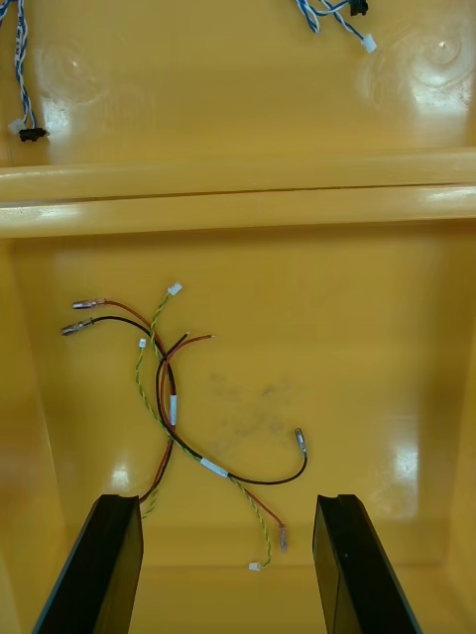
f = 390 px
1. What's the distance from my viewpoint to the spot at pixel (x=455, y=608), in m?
Depth: 0.280 metres.
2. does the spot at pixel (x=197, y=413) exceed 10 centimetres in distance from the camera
yes
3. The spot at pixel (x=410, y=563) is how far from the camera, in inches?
The camera is 12.1 inches from the spot at pixel (x=410, y=563).
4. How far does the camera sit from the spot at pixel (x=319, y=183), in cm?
Around 17.4 centimetres.
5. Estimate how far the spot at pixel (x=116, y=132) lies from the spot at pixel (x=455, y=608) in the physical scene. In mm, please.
Roughly 398 millimetres in a straight line.
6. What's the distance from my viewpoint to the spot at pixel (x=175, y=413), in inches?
Depth: 10.8 inches.
